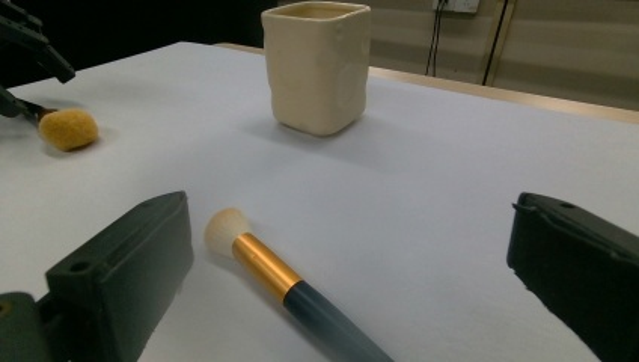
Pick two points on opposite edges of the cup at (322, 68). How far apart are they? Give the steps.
Physical span ≈ 9.7 cm
Edge pixels: (267, 68), (368, 68)
Span in the image = 368 − 267 = 101 px
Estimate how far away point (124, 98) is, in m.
0.426
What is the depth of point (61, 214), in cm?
24.3
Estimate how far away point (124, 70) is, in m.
0.525
